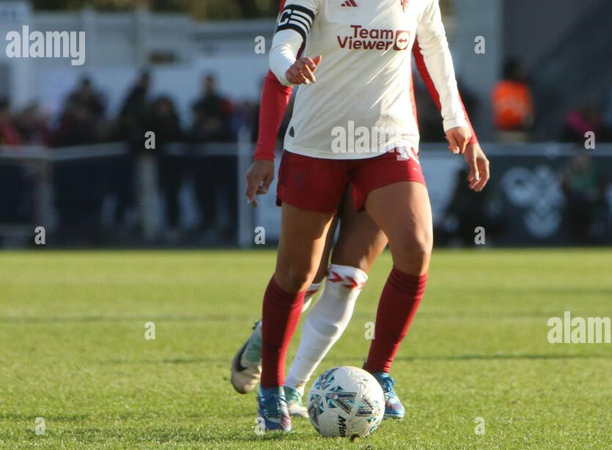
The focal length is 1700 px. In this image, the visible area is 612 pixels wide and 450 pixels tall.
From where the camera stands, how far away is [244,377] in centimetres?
762

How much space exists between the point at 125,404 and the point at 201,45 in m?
26.8

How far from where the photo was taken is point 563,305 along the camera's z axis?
13160 millimetres

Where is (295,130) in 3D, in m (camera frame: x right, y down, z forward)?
(-0.04, -0.38, 6.84)

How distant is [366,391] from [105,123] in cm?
1748

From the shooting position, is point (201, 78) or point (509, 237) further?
point (201, 78)

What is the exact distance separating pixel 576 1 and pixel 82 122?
10.6 m

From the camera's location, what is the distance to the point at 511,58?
2826 cm

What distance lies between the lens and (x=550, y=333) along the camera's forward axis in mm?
11028

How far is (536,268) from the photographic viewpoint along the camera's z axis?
58.9ft

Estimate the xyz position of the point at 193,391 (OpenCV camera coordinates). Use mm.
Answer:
(-537, 795, 8217)

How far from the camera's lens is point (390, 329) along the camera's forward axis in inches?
277

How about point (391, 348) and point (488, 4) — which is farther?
point (488, 4)

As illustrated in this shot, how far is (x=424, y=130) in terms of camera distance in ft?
75.8

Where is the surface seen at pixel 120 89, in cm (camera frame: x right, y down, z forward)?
(-326, -239, 3004)

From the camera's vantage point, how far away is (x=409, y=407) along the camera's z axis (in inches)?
297

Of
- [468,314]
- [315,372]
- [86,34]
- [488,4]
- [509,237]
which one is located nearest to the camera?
[315,372]

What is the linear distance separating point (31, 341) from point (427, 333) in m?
2.55

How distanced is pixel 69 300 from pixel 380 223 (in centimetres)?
738

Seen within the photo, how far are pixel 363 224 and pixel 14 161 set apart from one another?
16.0 meters

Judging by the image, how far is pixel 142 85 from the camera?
24.6 meters

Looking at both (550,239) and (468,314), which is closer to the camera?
(468,314)

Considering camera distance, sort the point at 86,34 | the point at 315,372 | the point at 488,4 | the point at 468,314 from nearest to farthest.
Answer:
the point at 315,372, the point at 468,314, the point at 488,4, the point at 86,34
